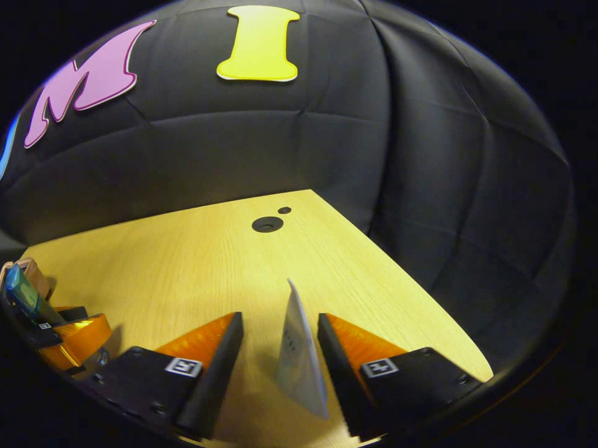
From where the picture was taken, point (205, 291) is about 21 cm away.
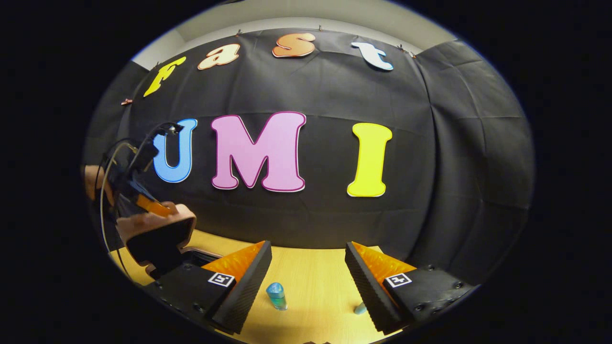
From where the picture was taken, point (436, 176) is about 53 cm away.
